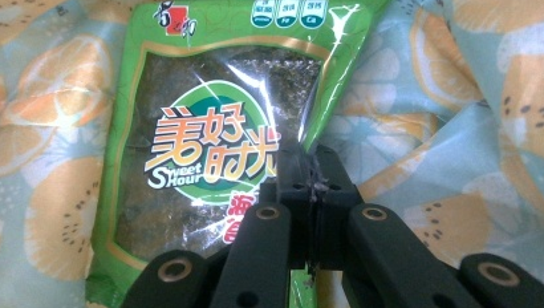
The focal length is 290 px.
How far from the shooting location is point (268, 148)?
0.391 ft

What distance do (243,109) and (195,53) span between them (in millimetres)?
35

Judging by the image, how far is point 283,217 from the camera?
0.07 m

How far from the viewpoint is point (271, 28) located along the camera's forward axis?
119mm

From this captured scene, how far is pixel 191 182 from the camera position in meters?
0.12

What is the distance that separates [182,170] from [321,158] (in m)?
0.06

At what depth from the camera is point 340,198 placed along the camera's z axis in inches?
3.02

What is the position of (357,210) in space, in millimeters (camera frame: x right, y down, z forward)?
(22, 14, 72)

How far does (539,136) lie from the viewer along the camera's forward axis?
6.1cm

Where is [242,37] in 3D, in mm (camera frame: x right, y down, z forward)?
(-13, -50, 125)

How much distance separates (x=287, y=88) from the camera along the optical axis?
0.12 m

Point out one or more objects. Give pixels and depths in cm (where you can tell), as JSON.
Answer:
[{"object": "cloth bag", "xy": [459, 96]}, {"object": "green snack packet", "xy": [207, 129], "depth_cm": 12.6}]

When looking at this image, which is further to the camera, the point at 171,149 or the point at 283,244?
the point at 171,149

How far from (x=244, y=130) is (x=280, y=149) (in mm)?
24

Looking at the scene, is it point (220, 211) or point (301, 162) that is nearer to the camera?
point (301, 162)

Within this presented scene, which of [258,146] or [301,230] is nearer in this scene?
[301,230]

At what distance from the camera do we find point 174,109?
5.20 inches

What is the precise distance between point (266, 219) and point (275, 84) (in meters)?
0.07
